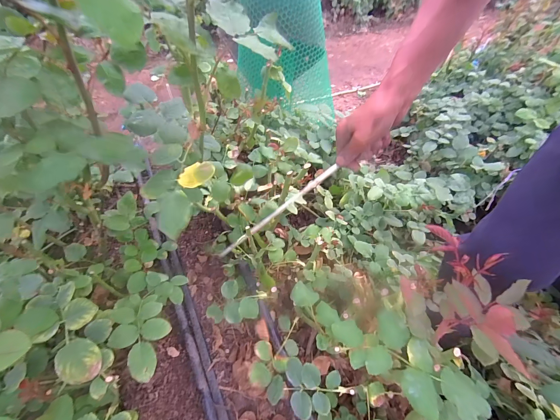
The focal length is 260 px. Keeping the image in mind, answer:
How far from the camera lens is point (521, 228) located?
30.6cm

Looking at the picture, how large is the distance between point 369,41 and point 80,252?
2.478 meters

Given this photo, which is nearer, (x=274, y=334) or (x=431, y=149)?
(x=274, y=334)

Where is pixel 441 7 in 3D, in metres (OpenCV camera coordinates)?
(0.183, -0.230, 0.299)

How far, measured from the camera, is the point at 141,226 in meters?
0.455

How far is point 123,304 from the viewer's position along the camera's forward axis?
0.429m

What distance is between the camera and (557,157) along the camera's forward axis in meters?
0.318

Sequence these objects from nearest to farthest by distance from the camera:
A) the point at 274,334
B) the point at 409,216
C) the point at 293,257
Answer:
the point at 274,334, the point at 293,257, the point at 409,216

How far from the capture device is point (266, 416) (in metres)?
0.427

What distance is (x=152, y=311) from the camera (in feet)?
1.312

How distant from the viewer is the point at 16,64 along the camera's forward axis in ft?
0.884

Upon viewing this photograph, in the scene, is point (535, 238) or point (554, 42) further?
point (554, 42)

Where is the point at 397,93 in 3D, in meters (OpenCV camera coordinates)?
(0.146, -0.145, 0.327)

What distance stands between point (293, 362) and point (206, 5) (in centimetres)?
42.4

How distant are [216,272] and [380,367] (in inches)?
16.03

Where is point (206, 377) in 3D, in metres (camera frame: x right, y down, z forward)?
(-0.129, 0.293, 0.460)

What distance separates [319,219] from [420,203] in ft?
0.845

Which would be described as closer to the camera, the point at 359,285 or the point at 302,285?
the point at 302,285

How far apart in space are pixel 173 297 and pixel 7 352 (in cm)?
23.0

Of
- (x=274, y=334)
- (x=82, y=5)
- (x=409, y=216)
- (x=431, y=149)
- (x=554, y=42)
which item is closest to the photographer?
(x=82, y=5)

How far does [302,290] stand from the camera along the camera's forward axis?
13.32 inches

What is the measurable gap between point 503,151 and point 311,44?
2.492ft

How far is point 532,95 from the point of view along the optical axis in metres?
0.988
